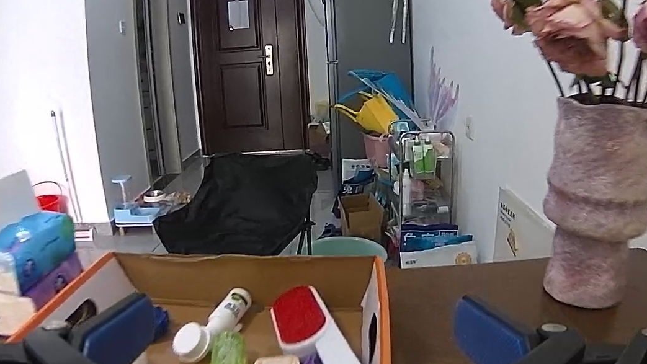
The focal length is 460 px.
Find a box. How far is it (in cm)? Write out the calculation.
Position in the image: (361, 210)
Opposite edges: (342, 218), (383, 218)
Size in the image = 383 - 342 = 41 px
Real size ≈ 20.1 cm
Depth = focal length * real size / size in the image = 460 * 20.1 / 41 = 225.5 cm
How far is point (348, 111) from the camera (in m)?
2.733
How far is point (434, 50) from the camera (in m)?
2.282
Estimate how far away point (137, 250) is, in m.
2.538
